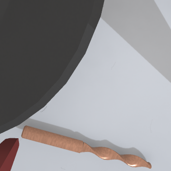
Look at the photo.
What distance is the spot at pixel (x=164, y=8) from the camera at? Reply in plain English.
It's roughly 0.090 meters from the lens.
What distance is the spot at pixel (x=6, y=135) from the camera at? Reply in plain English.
It's roughly 0.117 meters from the lens.
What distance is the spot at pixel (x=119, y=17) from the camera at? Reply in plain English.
It's roughly 0.092 meters from the lens.
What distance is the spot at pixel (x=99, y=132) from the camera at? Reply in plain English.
It's roughly 0.116 meters from the lens.
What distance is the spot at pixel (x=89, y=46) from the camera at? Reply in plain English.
It's roughly 0.097 meters from the lens.
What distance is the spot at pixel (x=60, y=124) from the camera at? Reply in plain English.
It's roughly 0.114 meters from the lens.
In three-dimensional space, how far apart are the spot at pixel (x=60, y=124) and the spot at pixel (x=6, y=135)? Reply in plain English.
Roughly 0.029 meters.
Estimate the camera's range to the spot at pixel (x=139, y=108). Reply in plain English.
The depth is 0.110 meters.
